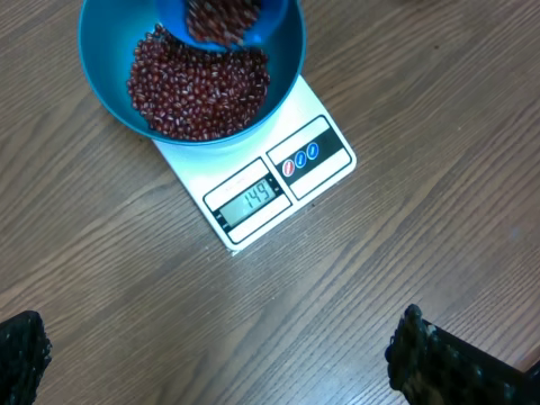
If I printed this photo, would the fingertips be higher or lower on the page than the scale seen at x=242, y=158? Lower
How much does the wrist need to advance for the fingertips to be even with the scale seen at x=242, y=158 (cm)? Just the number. 25.7
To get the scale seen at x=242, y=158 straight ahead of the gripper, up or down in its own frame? down
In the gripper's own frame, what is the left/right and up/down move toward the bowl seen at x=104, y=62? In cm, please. left by 9.9, up by 4.5
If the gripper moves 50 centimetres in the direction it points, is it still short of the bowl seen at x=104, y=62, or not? No
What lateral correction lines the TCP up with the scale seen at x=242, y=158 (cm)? right by 1.5
